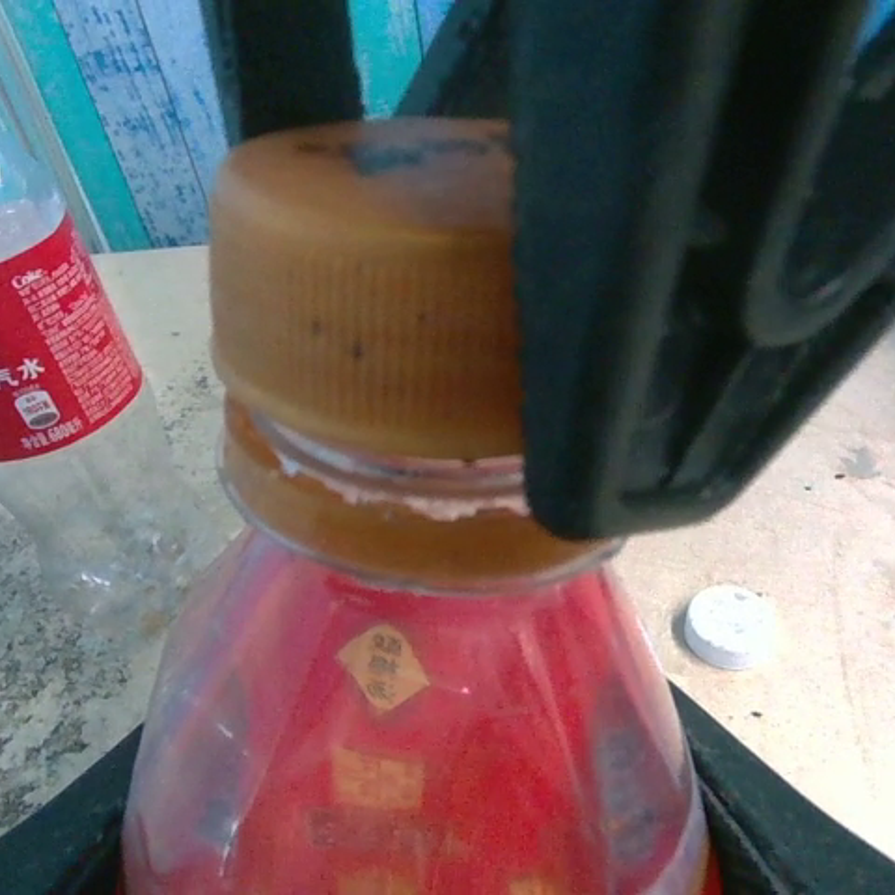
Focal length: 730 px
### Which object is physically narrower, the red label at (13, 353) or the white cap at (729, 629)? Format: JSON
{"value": "white cap"}

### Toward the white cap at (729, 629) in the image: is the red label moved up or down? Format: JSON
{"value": "down"}

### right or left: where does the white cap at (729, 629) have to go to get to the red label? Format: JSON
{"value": "left"}

